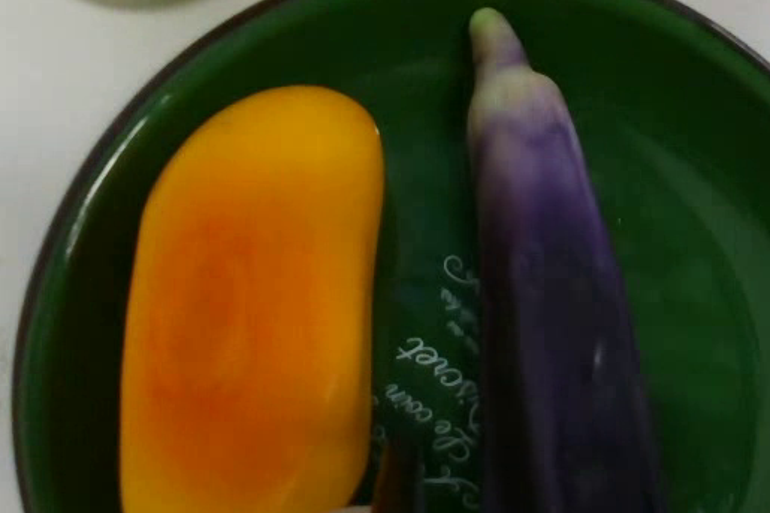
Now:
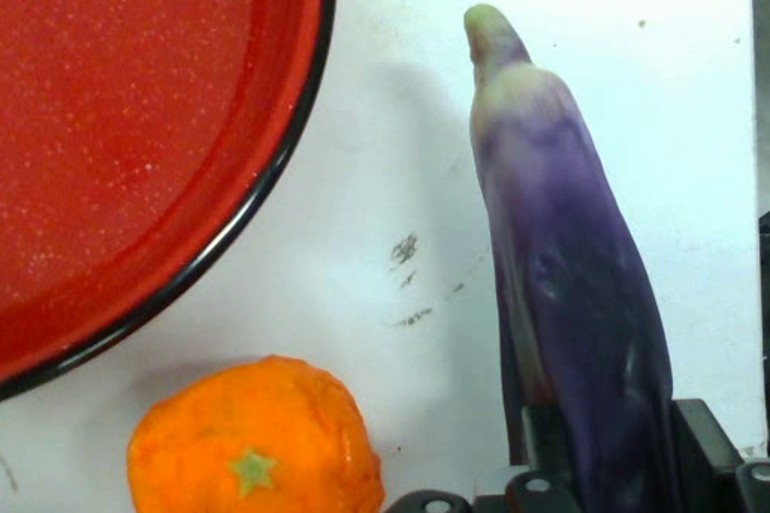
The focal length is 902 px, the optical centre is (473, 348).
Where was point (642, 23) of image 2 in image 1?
out of view
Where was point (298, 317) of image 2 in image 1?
out of view
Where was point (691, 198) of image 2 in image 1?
out of view
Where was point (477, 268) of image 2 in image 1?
out of view
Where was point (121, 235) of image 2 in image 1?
out of view
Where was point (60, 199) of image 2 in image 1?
out of view
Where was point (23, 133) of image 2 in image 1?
out of view
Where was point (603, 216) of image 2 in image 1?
moved
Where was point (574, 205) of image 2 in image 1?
moved
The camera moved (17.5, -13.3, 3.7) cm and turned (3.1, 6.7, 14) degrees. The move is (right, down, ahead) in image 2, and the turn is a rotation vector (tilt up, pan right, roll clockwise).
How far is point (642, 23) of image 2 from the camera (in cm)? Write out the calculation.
Match in image 1: out of view, so can't triangulate
Depth ~ 29.3 cm
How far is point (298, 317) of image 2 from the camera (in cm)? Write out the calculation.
Match in image 1: out of view, so can't triangulate
Depth ~ 26.5 cm
